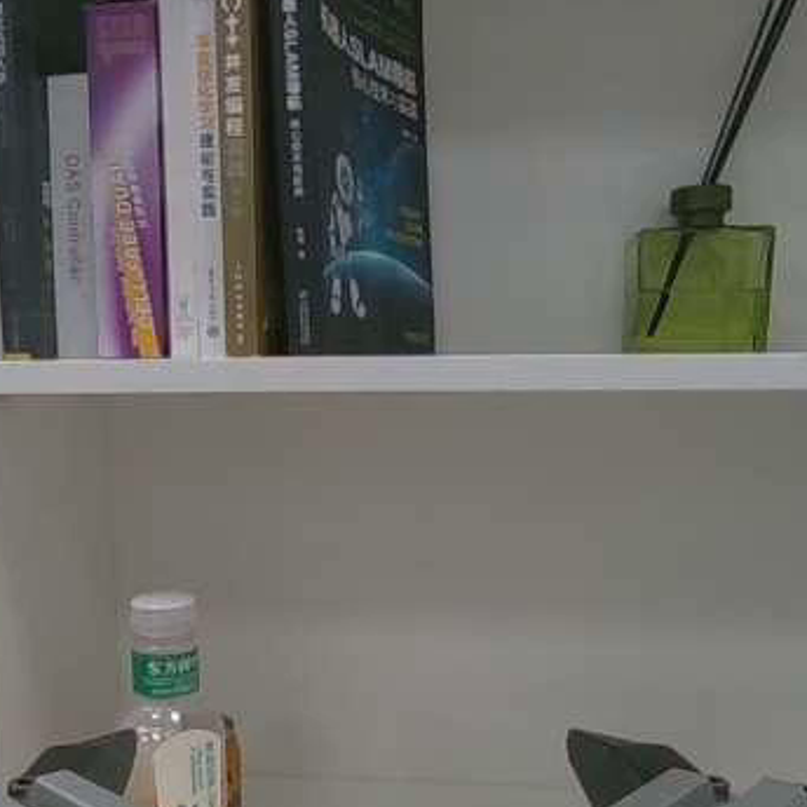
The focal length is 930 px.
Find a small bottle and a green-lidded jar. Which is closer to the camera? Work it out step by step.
Small bottle: pixel (186, 782), depth: about 54.9 cm
Green-lidded jar: pixel (702, 277), depth: about 64.0 cm
Compare the depths: 54.9 < 64.0
Closer to the camera: small bottle
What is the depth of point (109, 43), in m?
0.527
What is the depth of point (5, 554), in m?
0.561
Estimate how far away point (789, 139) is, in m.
0.652
